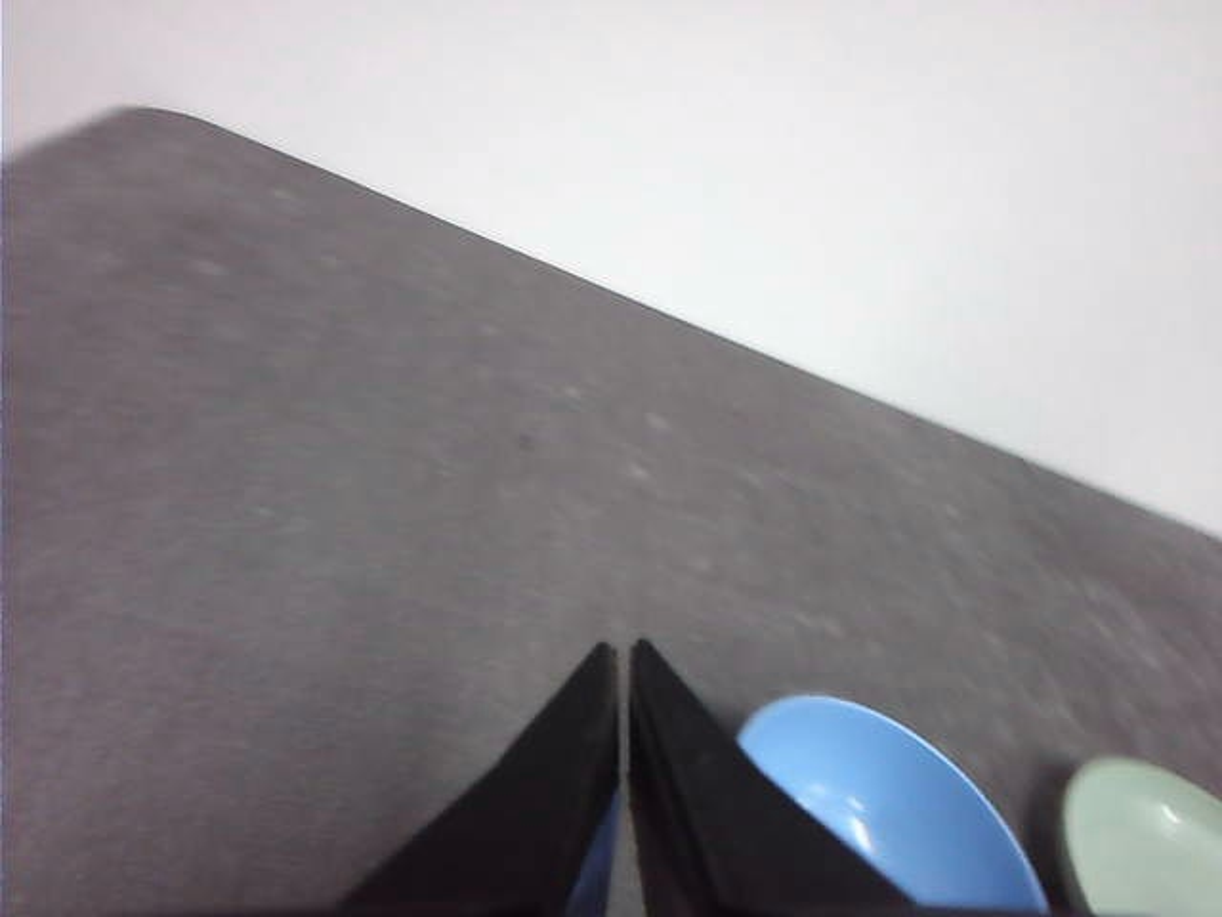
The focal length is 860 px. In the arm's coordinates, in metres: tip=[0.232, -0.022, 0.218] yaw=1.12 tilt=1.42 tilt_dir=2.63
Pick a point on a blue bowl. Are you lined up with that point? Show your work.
Blue bowl: at (888, 805)
Spot straight below the gripper: below the picture
Offset right in the picture ≈ 0.194 m
Offset up in the picture ≈ 0.159 m
Picture right, in the arm's axes = (cos(yaw), sin(yaw)) = (cos(1.12), sin(1.12)) = (0.436, 0.900)
Picture up, in the arm's axes = (-sin(yaw), cos(yaw)) = (-0.900, 0.436)
Move = offset right × picture right + offset up × picture up = 0.194 × (0.436, 0.900) + 0.159 × (-0.900, 0.436) = (-0.059, 0.244) m
New position = tip + move = (0.232, -0.022) + (-0.059, 0.244) = (0.173, 0.222) m
Distance to move = √((-0.059)² + 0.244²) = 0.251 m
Lined up (within 0.02 m)? 0.251 ≥ 0.02, so no
